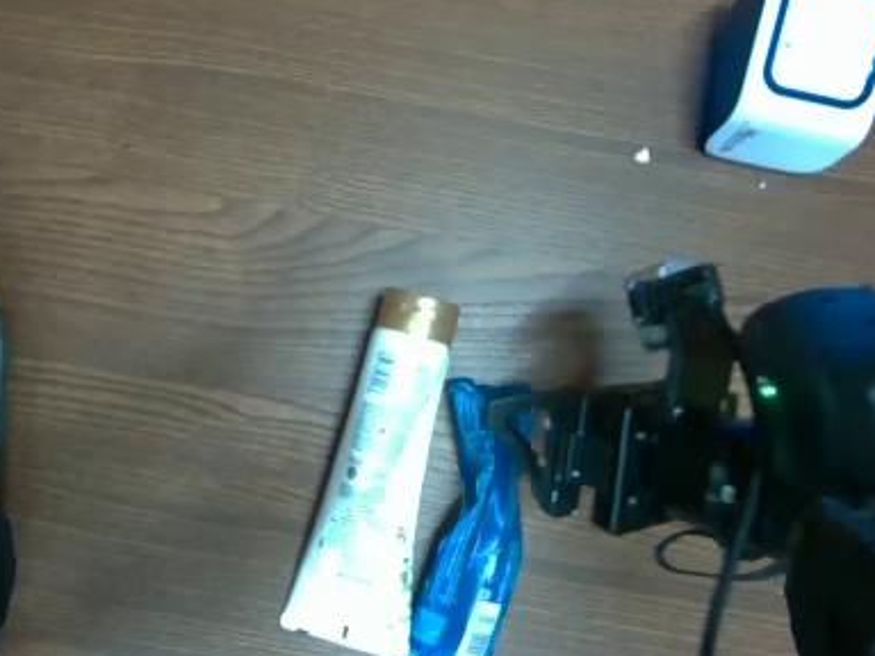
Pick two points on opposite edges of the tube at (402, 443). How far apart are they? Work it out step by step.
Real size ≈ 20.8 cm
Opposite edges: (342, 643), (444, 305)
Size in pixels = √((444 − 342)² + (643 − 305)²) = 353 px
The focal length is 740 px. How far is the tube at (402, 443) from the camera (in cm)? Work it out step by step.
Distance = focal length × real size ÷ size in pixels = 740 × 20.8 ÷ 353 = 43.6 cm
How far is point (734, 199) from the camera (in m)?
0.517
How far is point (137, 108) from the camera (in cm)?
49.4
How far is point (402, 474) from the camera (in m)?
0.437
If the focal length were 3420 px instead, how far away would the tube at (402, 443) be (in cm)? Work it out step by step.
Distance = focal length × real size ÷ size in pixels = 3420 × 20.8 ÷ 353 = 201.5 cm
